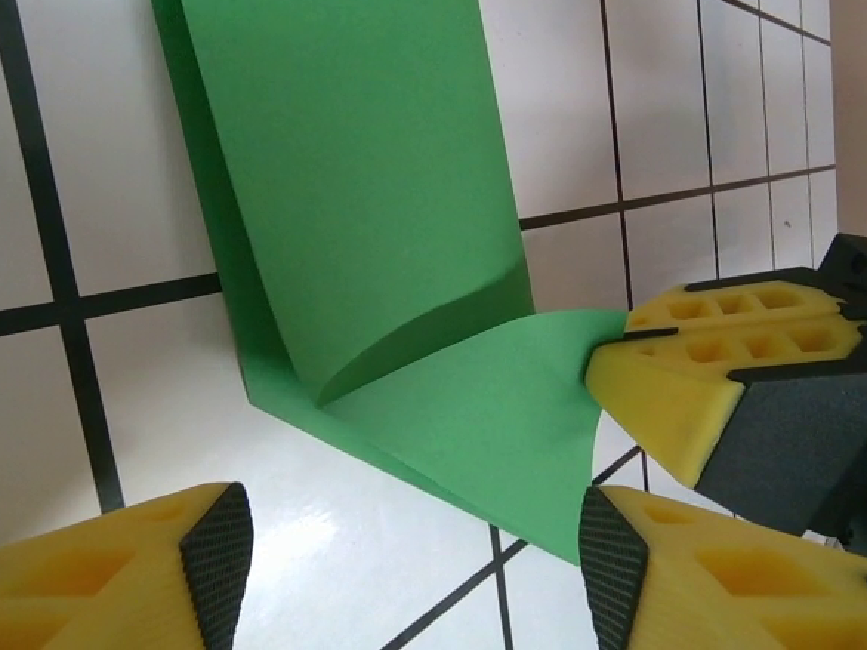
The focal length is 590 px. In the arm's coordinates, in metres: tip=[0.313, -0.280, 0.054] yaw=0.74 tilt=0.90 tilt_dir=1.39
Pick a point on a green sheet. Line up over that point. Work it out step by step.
Green sheet: at (329, 61)
Spot straight below the gripper: (269, 462)
Error right in the picture ≈ 0.013 m
Error up in the picture ≈ 0.090 m
Picture right, in the arm's axes = (cos(yaw), sin(yaw)) = (cos(0.74), sin(0.74)) = (0.738, 0.674)
Picture up, in the arm's axes = (-sin(yaw), cos(yaw)) = (-0.674, 0.738)
Move = error right × picture right + error up × picture up = 0.013 × (0.738, 0.674) + 0.090 × (-0.674, 0.738) = (-0.051, 0.075) m
Goal = tip + move = (0.313, -0.280) + (-0.051, 0.075) = (0.262, -0.205) m
Length of the move = √((-0.051)² + 0.075²) = 0.091 m
Lined up before the move (within 0.02 m)? 0.091 ≥ 0.02, so no
